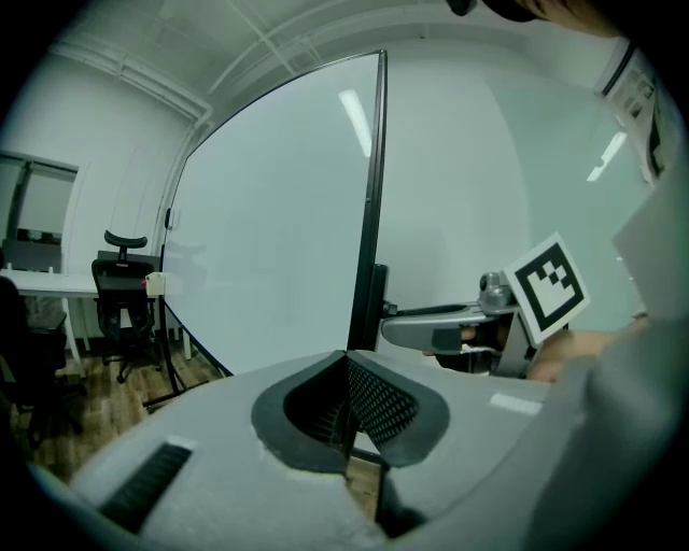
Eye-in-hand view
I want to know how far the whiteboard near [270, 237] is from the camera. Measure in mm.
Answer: 290
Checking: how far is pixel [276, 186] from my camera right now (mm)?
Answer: 295
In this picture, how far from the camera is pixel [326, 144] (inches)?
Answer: 9.9
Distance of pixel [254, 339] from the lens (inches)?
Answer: 11.8
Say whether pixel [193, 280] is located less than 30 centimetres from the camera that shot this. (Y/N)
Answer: N
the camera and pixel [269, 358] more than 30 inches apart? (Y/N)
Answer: N
